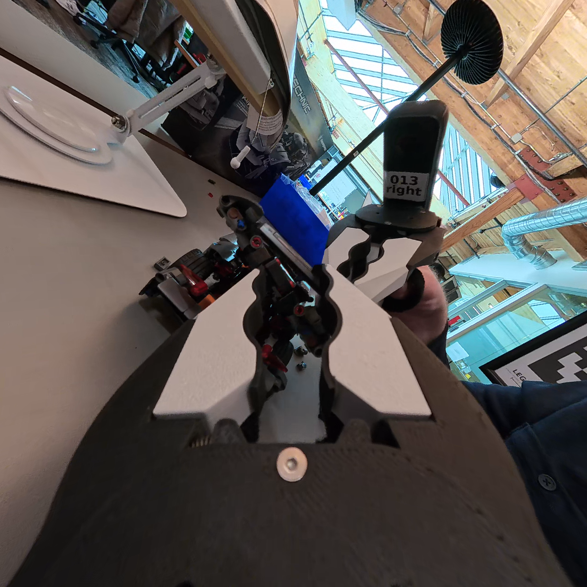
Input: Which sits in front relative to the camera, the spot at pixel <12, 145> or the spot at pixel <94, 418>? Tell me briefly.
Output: The spot at pixel <94, 418> sits closer.
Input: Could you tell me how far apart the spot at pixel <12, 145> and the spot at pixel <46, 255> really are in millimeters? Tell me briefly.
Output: About 99 millimeters.
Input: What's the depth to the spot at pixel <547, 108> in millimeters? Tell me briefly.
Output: That's 2953 millimeters.
